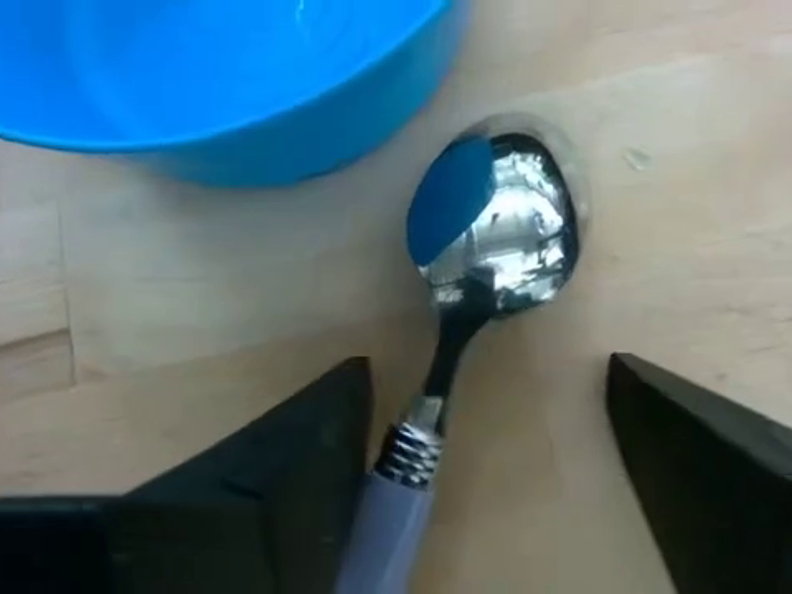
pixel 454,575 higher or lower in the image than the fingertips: lower
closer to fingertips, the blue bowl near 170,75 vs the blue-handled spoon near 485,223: the blue-handled spoon
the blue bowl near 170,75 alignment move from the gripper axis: left by 7.5 cm, then up by 6.0 cm
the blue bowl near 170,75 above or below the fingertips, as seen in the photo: above
